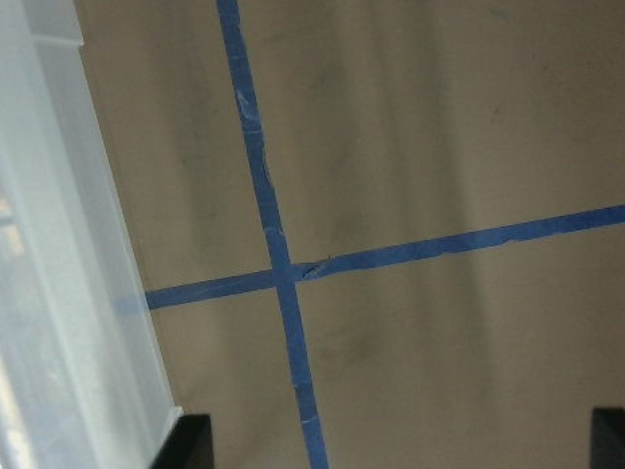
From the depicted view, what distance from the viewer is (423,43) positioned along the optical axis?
303mm

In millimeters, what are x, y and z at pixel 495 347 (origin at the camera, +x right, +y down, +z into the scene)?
(101, 63, 344)

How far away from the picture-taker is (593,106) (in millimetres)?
312

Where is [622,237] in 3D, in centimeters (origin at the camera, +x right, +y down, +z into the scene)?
(16.8, 0.2, 32.9)

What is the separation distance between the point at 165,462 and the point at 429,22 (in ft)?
0.806

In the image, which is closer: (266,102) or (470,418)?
(266,102)

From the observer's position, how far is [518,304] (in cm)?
33.8

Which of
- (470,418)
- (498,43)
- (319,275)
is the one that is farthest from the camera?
(470,418)

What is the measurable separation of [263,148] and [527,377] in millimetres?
194

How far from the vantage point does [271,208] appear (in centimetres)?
32.3

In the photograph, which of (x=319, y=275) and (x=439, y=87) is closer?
(x=439, y=87)

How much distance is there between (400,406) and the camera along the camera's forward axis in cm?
35.2

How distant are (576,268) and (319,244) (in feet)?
0.460

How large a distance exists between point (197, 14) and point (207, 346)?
0.171 metres

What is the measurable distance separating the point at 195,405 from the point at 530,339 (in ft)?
0.616

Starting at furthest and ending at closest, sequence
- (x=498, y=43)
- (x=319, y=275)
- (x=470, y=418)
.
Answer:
1. (x=470, y=418)
2. (x=319, y=275)
3. (x=498, y=43)

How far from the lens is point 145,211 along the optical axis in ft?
1.059

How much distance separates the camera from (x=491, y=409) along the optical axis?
35.4 cm

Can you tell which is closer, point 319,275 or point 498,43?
point 498,43

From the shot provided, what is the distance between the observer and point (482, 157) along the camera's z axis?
1.043 feet

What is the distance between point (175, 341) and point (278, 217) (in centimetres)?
8.7

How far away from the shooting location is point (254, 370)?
0.345 metres

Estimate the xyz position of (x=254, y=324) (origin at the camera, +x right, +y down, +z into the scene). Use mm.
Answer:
(-31, 48, 339)
